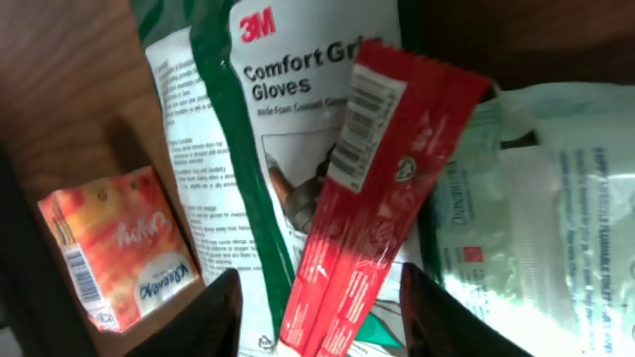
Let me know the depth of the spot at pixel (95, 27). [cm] 17.6
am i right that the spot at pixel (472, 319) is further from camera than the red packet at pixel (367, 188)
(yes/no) no
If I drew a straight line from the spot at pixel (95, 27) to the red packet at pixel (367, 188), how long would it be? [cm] 18.2
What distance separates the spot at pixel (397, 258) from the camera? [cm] 10.5
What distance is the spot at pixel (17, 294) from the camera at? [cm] 25.7
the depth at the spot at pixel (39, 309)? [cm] 26.8
